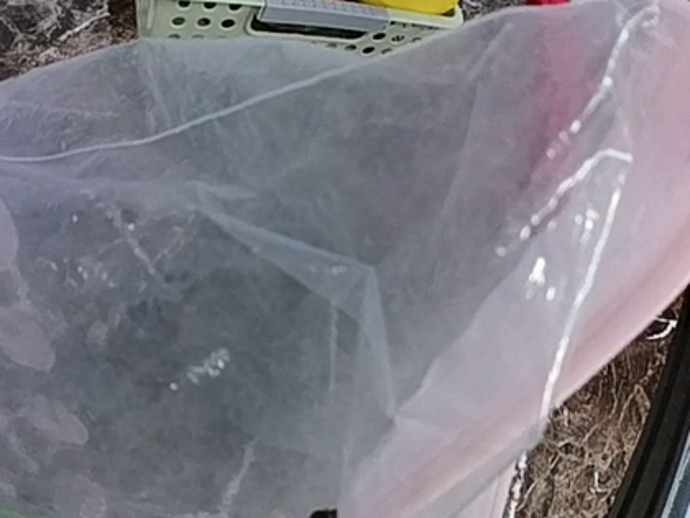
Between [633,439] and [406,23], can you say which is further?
[633,439]

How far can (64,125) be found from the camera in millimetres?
279

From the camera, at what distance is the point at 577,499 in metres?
0.344

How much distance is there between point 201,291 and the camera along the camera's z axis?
269 millimetres

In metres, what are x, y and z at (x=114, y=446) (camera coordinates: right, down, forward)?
(-0.105, 0.087, 0.235)

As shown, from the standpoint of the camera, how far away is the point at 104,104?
0.283m

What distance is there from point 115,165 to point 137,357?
3.93 inches

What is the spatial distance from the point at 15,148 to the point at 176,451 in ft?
0.604

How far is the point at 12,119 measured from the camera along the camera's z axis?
273 millimetres

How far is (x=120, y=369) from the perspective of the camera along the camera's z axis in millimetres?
254

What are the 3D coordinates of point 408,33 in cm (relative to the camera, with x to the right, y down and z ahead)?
(4.1, -14.3, 34.0)

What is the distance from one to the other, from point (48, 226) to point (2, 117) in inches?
2.95

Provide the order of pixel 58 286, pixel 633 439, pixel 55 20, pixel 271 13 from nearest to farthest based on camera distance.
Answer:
pixel 58 286 < pixel 271 13 < pixel 55 20 < pixel 633 439

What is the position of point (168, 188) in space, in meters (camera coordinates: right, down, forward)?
(-0.090, -0.035, 0.275)

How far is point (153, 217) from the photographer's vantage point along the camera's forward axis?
272mm

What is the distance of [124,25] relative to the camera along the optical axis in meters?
0.336

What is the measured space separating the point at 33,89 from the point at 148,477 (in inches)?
8.72

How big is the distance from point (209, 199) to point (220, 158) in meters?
0.021

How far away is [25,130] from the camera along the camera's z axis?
0.274m

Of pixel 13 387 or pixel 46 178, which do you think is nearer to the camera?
pixel 13 387

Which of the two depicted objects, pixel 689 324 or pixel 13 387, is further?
pixel 689 324

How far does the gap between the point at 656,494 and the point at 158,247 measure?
405 mm

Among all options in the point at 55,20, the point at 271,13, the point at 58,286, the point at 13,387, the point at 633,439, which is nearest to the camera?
the point at 13,387
